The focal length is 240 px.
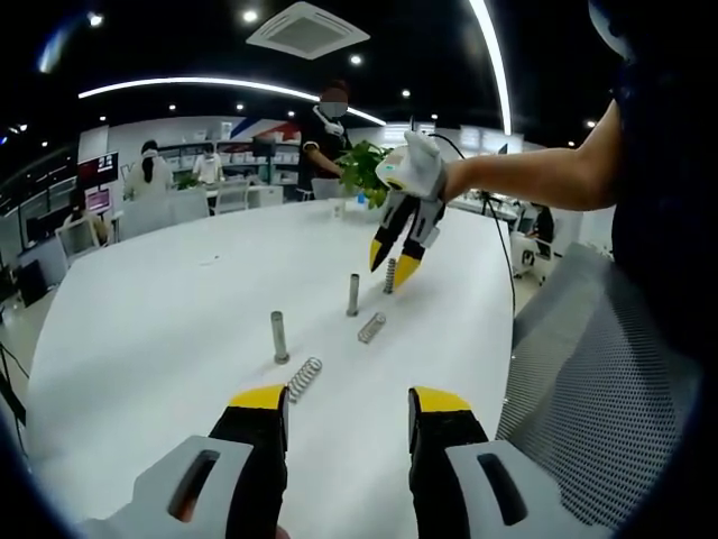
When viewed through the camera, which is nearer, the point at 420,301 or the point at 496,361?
the point at 496,361

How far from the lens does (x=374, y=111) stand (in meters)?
4.37

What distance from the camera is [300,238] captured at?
658 millimetres

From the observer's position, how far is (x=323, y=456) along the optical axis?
14.1 centimetres

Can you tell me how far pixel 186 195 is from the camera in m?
0.91

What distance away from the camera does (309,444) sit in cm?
15.0

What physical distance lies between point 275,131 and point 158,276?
5.12 metres

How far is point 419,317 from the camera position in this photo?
330 mm

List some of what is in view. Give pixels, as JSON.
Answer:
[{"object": "spring-clad pin", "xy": [389, 274]}]

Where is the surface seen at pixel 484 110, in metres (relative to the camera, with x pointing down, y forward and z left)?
(-3.194, 3.203, -2.461)

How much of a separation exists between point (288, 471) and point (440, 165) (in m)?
0.34

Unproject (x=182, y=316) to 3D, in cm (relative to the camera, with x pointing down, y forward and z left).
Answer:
(5.6, 27.7, 25.3)

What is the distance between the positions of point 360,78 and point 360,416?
15.645 ft

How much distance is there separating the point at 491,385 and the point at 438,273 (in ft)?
1.01

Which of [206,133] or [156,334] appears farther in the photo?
[206,133]

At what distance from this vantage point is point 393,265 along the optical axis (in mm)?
374

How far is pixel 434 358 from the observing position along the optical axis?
251 mm

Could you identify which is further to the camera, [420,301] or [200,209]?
[200,209]
